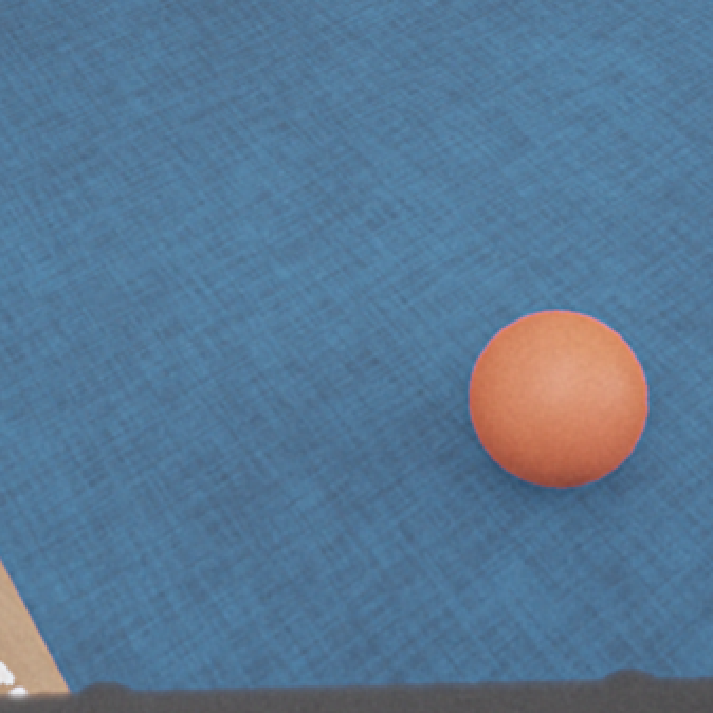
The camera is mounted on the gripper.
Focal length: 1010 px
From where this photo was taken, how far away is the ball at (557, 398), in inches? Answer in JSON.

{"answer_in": 9.0}

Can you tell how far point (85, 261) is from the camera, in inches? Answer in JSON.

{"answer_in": 11.9}

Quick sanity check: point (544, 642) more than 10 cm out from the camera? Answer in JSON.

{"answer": true}

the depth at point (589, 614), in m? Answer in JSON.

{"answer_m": 0.243}

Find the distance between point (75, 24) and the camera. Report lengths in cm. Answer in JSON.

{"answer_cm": 36.1}

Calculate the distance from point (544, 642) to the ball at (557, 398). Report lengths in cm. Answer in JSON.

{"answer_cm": 5.8}

